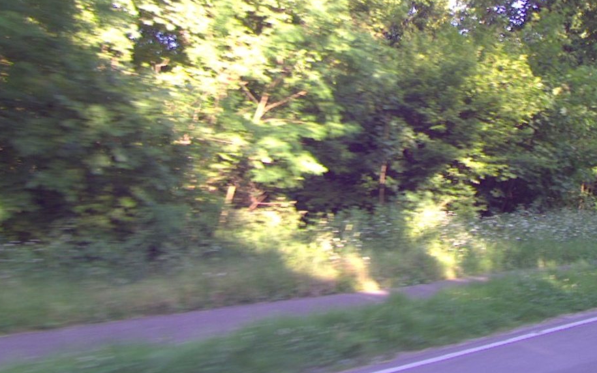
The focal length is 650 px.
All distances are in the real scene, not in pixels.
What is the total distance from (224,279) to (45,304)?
2548mm

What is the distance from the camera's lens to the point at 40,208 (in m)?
11.5

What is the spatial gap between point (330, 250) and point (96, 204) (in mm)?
4298

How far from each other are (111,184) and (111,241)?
5.89ft

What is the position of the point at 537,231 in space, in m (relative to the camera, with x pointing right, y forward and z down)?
(5.66, 15.11, 1.01)

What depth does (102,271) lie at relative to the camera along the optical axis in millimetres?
9436

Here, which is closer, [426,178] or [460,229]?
[460,229]

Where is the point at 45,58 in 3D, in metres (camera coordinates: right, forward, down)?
(-4.45, 11.62, -2.18)

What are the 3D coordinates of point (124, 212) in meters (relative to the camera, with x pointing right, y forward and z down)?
(-2.94, 11.14, 0.44)

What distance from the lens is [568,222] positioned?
1629cm

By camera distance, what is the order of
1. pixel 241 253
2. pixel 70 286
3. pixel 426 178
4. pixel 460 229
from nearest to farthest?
1. pixel 70 286
2. pixel 241 253
3. pixel 460 229
4. pixel 426 178

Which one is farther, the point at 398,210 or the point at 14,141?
the point at 398,210

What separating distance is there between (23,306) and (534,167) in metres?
13.2

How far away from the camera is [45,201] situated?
10797 mm

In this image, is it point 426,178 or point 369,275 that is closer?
point 369,275

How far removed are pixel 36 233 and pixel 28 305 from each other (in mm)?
2980

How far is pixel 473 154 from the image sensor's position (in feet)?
50.7

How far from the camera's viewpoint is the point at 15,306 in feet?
25.5

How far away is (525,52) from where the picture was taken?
1567cm

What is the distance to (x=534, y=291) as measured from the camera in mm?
8915

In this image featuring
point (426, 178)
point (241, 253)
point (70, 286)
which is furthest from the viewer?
point (426, 178)

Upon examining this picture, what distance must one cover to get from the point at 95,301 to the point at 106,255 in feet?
3.78

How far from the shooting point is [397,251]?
487 inches
